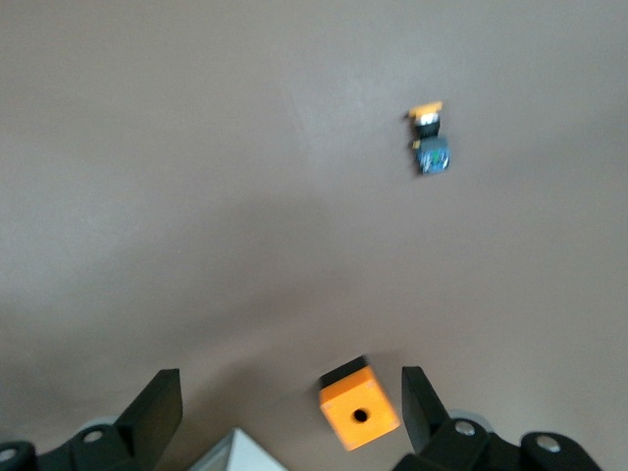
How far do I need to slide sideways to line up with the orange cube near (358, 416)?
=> 6.9 cm to the right
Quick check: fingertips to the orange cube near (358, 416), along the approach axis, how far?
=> 30.5 cm
